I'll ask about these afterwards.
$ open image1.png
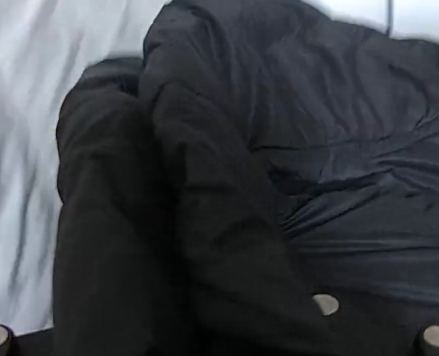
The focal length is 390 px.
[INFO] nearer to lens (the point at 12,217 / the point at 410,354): the point at 410,354
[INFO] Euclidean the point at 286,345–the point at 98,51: 20 in
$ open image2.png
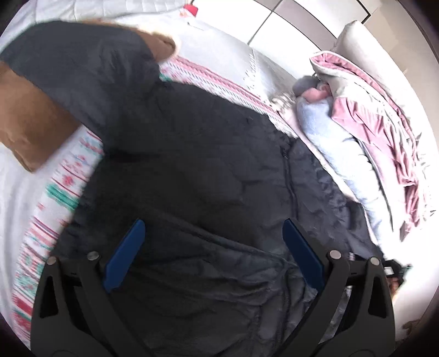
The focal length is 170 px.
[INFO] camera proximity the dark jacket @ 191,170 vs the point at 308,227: the dark jacket @ 191,170
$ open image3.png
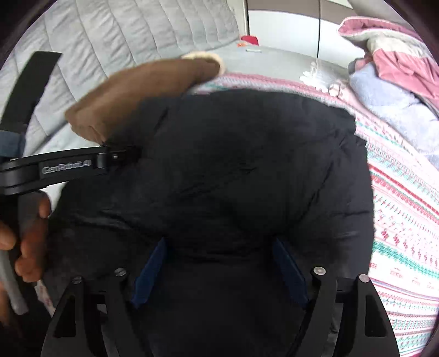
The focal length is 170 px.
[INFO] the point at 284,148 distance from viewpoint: 5 in
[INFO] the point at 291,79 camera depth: 18 in
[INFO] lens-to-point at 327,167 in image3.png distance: 5 in
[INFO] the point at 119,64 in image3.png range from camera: 17 in
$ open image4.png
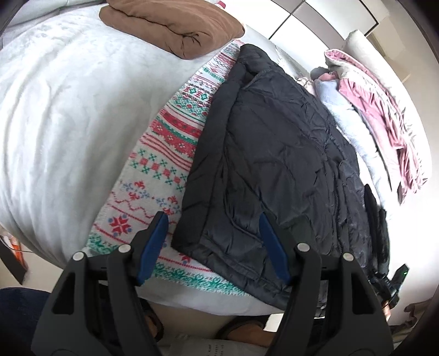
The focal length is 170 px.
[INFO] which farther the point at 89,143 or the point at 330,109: the point at 330,109
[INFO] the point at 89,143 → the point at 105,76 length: 4 in
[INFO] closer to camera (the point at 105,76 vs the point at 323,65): the point at 105,76
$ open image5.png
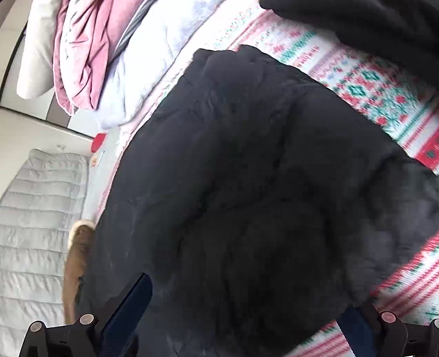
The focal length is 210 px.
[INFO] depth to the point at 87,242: 25 in
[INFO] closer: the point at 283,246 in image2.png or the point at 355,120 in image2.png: the point at 283,246 in image2.png
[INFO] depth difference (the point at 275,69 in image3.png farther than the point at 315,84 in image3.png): 4 in
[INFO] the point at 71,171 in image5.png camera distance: 55 in
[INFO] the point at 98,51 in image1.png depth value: 19 in
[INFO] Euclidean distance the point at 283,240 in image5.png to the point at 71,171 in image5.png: 70 in
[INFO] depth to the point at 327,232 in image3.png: 5 in
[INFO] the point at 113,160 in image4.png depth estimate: 5 in
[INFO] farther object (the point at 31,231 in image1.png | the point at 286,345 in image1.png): the point at 31,231 in image1.png
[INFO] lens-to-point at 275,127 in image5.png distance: 5 in
